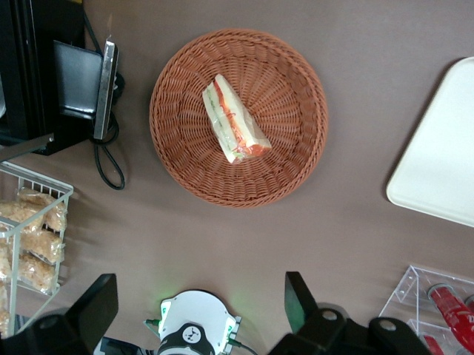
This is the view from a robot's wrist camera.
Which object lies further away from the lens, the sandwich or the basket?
The farther one is the basket.
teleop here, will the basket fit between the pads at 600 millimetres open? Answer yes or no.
Yes.
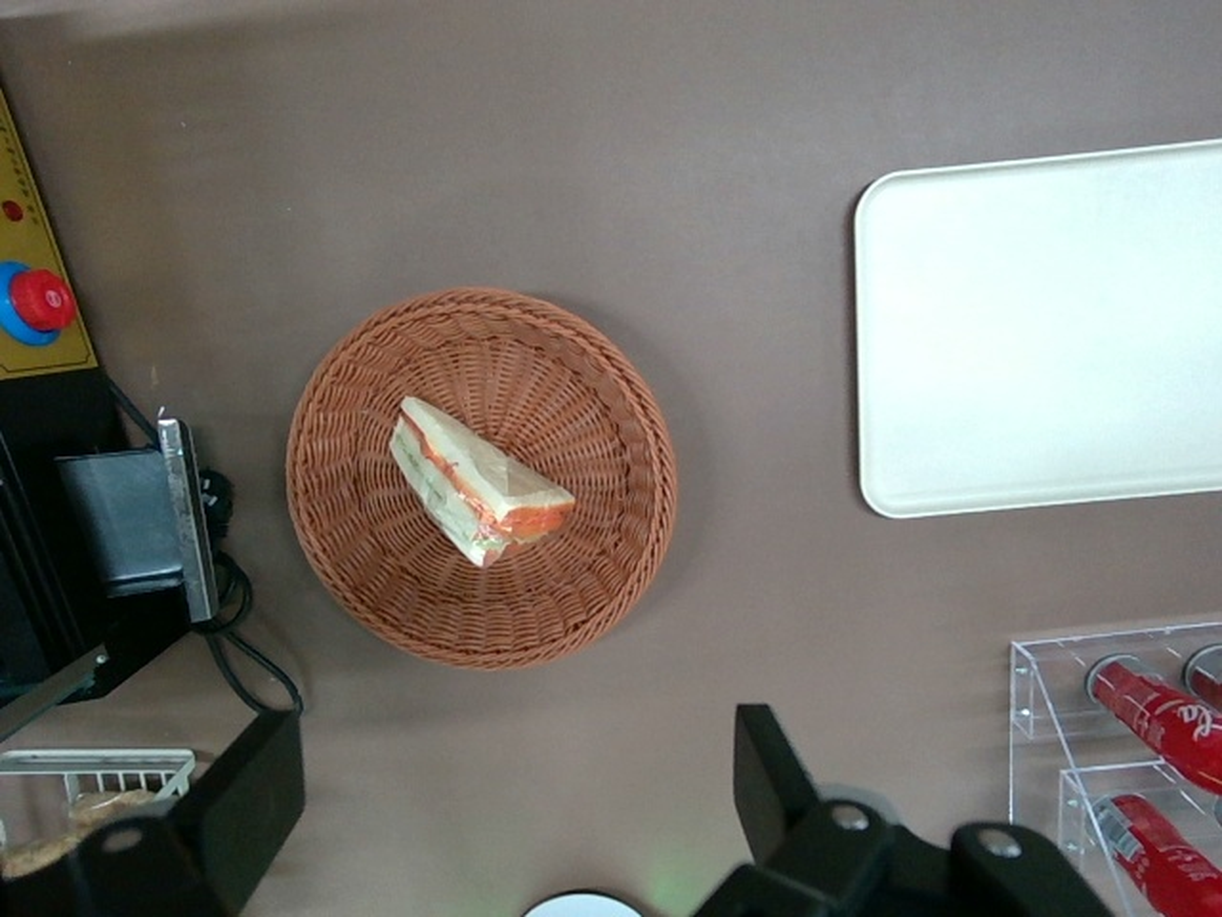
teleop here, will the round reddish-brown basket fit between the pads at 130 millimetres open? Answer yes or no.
No.
